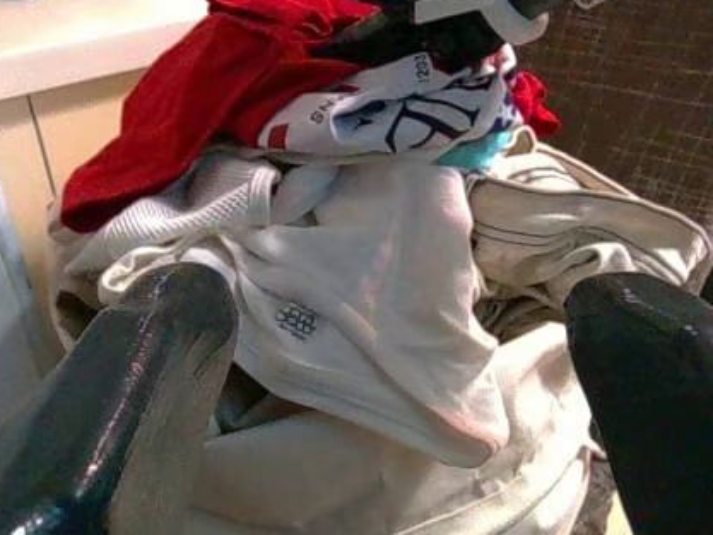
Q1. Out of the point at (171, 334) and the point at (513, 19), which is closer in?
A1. point at (171, 334)

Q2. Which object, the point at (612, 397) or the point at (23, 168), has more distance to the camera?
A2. point at (23, 168)

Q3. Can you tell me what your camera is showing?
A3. A heap of mostly white and cream clothes, with red and black fabric on top, sits in front of two dark gripper fingers.

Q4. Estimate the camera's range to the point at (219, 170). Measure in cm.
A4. 32.4

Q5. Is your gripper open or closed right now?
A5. My gripper is open.

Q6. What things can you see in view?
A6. A pile of white, red and black clothes, and two dark gripper fingers

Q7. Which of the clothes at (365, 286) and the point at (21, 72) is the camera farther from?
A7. point at (21, 72)

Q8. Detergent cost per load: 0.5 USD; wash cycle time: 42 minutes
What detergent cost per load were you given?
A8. 0.5 USD per load

